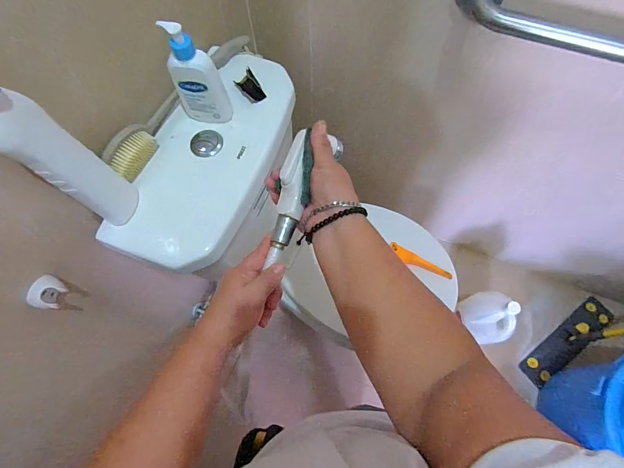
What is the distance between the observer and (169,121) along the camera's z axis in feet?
2.04

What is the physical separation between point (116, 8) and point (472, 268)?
132.8 centimetres

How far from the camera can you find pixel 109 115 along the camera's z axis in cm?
55.0

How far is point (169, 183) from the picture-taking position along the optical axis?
0.59 meters

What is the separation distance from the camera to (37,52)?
1.458 ft

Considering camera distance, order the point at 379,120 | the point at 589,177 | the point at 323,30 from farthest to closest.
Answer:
the point at 589,177 → the point at 379,120 → the point at 323,30

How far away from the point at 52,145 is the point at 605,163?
1.28 m

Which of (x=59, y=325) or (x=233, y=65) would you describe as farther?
(x=233, y=65)

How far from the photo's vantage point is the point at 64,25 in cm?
46.5

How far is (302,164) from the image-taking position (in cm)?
36.9

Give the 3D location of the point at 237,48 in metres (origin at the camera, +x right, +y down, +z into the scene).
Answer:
(-0.142, -0.353, 0.672)

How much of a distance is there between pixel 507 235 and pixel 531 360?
0.43 meters

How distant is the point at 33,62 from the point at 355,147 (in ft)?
2.42

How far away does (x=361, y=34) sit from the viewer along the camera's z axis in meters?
0.78

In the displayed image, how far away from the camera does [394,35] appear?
0.77m

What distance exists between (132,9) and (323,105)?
49.2cm

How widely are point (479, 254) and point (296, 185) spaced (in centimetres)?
117.9

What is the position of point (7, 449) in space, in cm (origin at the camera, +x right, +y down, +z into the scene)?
(-44.6, 31.6, 50.6)

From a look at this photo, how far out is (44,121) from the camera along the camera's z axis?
15.85 inches

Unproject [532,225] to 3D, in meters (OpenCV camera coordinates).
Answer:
(0.753, -0.028, 1.202)

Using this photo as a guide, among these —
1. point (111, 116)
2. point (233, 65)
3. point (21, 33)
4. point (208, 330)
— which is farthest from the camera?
point (233, 65)

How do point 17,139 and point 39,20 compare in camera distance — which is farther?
point 39,20

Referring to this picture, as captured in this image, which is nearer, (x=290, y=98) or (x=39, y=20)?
(x=39, y=20)
